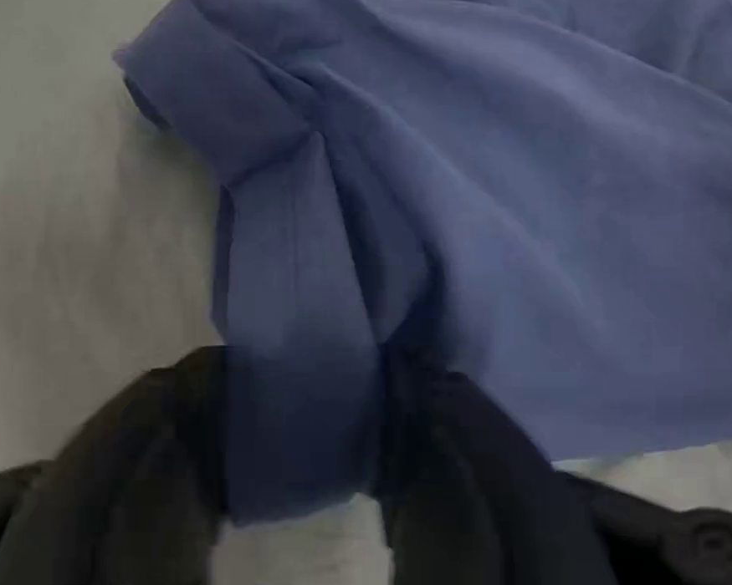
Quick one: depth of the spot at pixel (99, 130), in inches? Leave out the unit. 4.8
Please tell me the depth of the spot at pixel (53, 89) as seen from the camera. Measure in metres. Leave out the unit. 0.119
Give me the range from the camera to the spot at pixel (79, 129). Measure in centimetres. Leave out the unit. 12.0
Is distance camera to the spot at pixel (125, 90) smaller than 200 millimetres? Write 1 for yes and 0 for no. 1
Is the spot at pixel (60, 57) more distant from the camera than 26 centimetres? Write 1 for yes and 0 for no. 0
